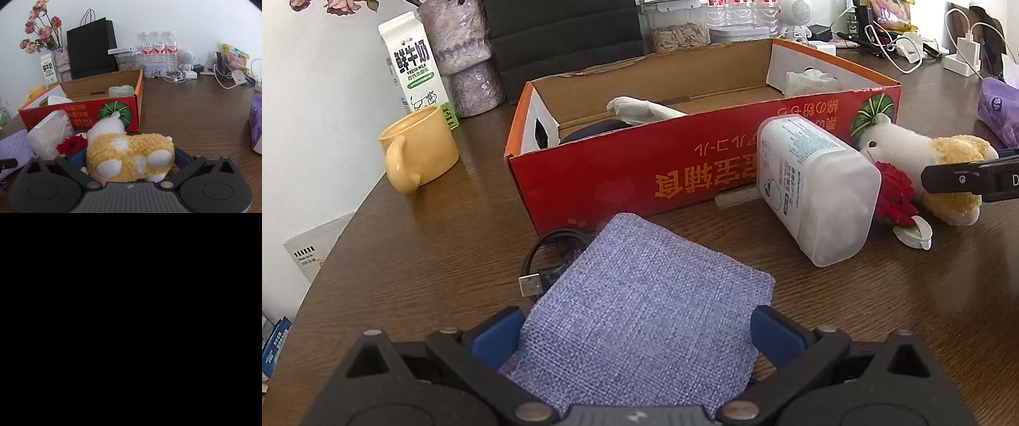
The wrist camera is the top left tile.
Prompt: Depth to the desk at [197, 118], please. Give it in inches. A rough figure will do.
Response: The depth is 9 inches.

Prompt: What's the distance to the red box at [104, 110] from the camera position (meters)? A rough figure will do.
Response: Depth: 0.21 meters.

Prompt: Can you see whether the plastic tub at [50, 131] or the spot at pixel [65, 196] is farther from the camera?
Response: The plastic tub at [50, 131], it's more distant.

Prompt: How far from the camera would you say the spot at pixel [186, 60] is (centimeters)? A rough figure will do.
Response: Looks like 56 centimeters.

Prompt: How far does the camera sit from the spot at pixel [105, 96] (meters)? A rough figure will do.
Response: 0.41 meters, roughly.

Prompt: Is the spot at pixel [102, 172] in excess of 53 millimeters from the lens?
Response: yes

